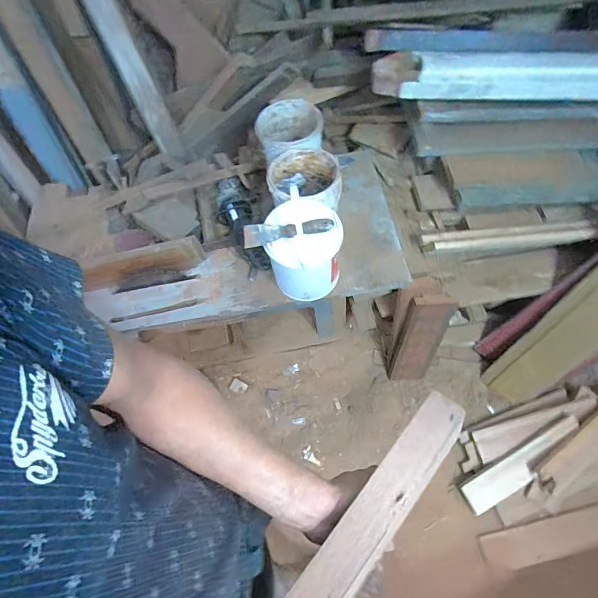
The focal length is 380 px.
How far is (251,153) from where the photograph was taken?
1.398 metres

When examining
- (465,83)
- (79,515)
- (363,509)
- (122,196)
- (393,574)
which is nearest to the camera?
(79,515)

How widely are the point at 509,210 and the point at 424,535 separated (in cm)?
109.7

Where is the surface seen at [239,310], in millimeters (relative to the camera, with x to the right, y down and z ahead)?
(-162, 32, 1035)

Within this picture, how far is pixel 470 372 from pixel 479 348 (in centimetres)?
10.0

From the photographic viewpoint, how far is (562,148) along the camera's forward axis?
125.4 cm

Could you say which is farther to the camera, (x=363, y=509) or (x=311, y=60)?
(x=311, y=60)

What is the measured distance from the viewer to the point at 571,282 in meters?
1.140

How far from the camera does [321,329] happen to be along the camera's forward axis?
1464mm

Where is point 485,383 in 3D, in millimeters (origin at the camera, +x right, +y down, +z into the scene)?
(690, 313, 1410)

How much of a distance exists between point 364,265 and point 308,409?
63.5 cm

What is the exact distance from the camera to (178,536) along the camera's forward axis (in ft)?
1.043

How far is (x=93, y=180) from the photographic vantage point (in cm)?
143.0

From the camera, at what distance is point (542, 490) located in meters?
1.267

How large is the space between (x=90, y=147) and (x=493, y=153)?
4.701 ft

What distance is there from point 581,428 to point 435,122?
1112 mm

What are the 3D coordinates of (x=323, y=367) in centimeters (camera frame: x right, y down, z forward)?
(9.5, 26.6, 148.5)

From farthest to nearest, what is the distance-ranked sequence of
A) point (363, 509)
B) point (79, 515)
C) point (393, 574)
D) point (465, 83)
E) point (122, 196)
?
point (393, 574) → point (122, 196) → point (465, 83) → point (363, 509) → point (79, 515)

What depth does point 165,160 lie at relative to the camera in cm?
129.0

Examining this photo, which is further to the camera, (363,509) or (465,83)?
(465,83)

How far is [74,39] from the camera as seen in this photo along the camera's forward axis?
1.158m

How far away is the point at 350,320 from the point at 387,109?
0.733 meters
